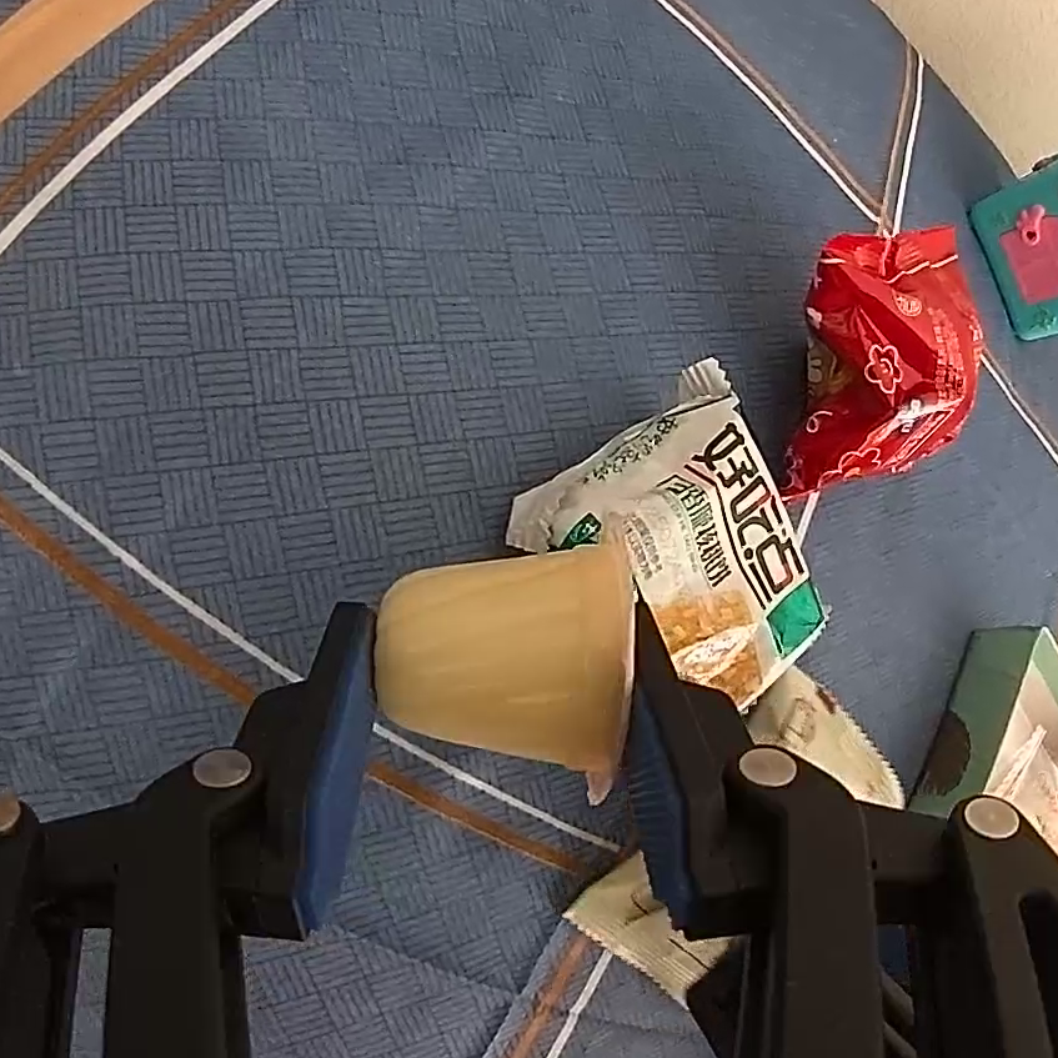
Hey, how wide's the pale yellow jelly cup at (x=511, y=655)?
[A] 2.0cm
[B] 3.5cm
B
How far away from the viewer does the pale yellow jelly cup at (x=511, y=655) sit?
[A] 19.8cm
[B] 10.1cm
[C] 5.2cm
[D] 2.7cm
B
